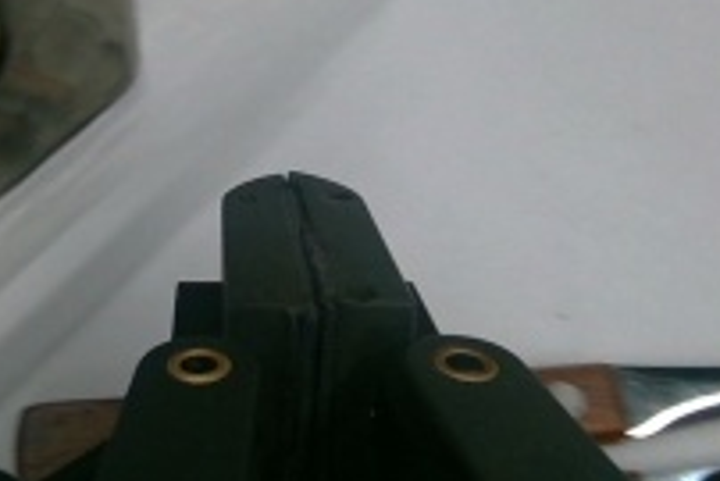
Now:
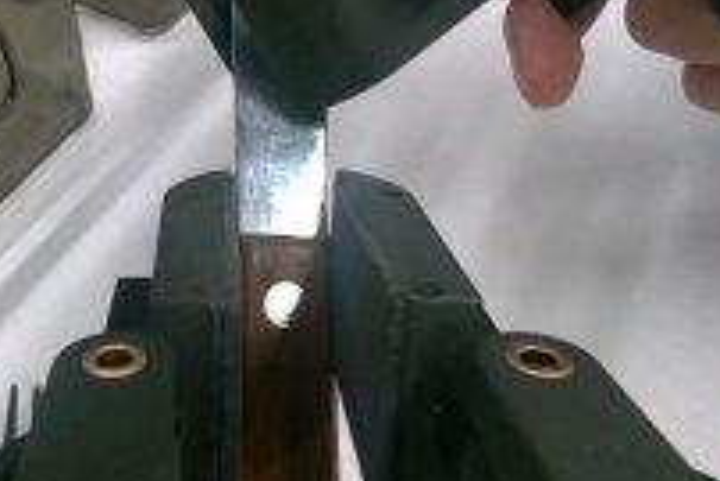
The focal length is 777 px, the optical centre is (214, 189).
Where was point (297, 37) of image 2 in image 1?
moved
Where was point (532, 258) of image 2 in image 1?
out of view
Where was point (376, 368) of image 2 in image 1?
on the gripper
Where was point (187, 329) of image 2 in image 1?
on the gripper
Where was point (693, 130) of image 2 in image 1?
out of view
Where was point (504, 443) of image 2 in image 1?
on the gripper
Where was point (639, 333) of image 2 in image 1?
out of view
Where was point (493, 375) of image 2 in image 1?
on the gripper
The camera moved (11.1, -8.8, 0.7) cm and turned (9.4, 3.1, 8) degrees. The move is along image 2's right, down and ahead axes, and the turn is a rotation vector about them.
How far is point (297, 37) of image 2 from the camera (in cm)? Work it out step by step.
Match in image 1: it moved, so can't triangulate
Depth: about 8.9 cm
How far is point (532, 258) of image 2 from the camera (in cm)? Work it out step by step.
Match in image 1: out of view, so can't triangulate
Depth: about 22.1 cm
